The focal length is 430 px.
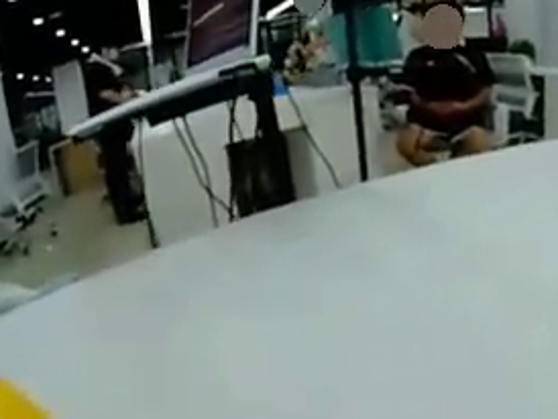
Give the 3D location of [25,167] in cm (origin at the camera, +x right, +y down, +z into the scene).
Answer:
(-228.0, -47.6, 339.4)

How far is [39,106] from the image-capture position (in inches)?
170.08

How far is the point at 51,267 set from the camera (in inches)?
107.50

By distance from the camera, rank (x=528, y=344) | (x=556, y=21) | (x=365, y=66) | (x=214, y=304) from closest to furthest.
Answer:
(x=528, y=344) < (x=214, y=304) < (x=365, y=66) < (x=556, y=21)

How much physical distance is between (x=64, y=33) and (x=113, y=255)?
11.525 ft

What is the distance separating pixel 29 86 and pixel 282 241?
5.089 meters

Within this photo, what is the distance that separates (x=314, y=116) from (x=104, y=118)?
1.584m

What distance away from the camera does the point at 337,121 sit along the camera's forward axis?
6.431ft

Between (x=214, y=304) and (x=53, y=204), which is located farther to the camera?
(x=53, y=204)

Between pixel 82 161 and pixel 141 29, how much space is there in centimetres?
172.2

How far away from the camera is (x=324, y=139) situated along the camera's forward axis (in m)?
1.999

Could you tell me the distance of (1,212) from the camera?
320.9cm

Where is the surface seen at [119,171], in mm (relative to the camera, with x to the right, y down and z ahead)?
(-1329, -351, 3424)

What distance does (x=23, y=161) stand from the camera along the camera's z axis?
337.3cm

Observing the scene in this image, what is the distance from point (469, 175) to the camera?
1.715 ft

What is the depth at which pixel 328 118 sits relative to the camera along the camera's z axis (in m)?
1.962

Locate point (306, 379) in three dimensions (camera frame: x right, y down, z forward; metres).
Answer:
(0.014, 0.095, 0.231)

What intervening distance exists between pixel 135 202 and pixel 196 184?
166.9 centimetres

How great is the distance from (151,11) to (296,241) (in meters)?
5.248

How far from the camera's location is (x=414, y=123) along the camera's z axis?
207.3 centimetres

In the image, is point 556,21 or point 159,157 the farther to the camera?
point 556,21

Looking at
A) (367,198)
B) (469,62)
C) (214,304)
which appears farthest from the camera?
(469,62)

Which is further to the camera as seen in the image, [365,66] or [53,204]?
[53,204]
